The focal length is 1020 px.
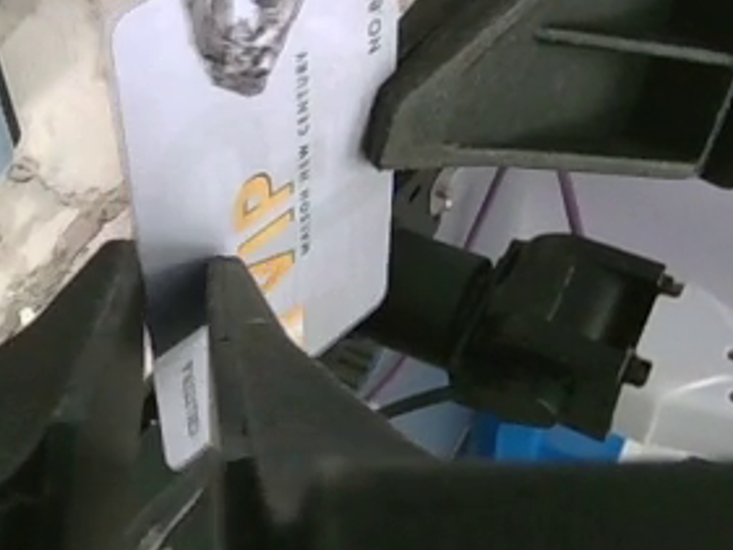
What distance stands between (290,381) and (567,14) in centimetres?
10.7

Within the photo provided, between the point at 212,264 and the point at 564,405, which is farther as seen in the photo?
the point at 564,405

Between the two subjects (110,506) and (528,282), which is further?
(528,282)

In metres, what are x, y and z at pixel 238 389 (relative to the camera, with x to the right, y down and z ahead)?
(-0.012, 0.010, 0.093)

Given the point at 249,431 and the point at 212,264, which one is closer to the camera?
the point at 249,431

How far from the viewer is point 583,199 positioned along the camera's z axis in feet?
2.764

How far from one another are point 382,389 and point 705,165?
46.9cm

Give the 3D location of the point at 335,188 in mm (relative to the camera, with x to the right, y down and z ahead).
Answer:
(-5, -14, 162)

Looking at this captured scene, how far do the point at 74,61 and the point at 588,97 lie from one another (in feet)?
0.522

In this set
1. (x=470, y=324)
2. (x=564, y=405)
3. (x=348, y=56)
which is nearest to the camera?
(x=348, y=56)

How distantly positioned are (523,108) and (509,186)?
604 mm

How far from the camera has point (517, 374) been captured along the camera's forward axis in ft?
1.597

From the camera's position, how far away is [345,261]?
0.578ft

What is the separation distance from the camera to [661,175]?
8.01 inches

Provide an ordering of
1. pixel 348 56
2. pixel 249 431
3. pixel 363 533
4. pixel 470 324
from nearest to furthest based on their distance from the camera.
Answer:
pixel 363 533 → pixel 249 431 → pixel 348 56 → pixel 470 324

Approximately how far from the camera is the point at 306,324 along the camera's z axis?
176mm

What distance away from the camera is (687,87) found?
0.205 meters

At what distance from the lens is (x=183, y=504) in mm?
456

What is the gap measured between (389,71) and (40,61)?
0.153m

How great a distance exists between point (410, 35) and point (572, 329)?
333 millimetres

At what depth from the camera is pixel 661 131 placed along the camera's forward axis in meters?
0.209

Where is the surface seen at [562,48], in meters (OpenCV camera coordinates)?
(0.034, -0.040, 0.182)

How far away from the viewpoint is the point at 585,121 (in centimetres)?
20.0
